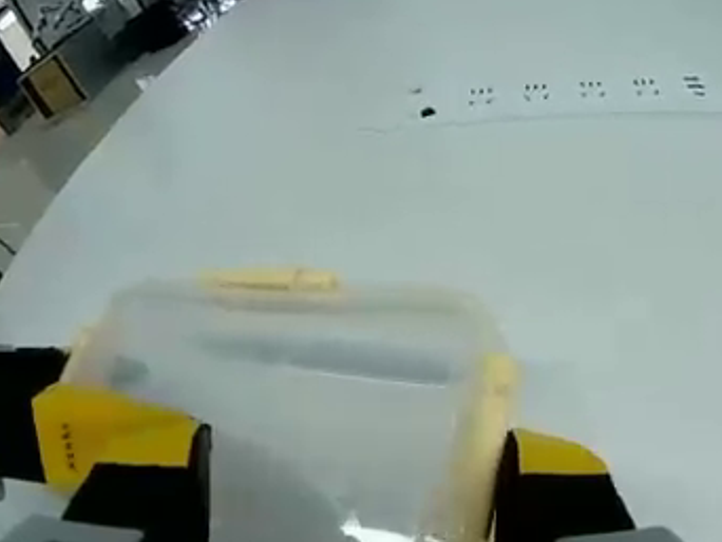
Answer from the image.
What's the depth of the spot at (321, 498) in this frame, in metres?
About 0.149 m from the camera.
Give me the depth of the spot at (13, 201). I need it in metres.
It's roughly 2.919 m from the lens.
What distance is the spot at (79, 76) from the camera at, in metres?
Depth: 3.652 m.
What distance is the spot at (330, 144) from the camera at, in metres?
0.334 m, roughly.
How far from the spot at (321, 498) is the spot at (79, 76), in metres?
They're about 5.021 m apart.
Between the spot at (609, 298) and the spot at (191, 129), which is at greater depth?
That would be the spot at (191, 129).
Depth reading at the spot at (235, 496), in metres?
Roughly 0.155 m from the viewpoint.
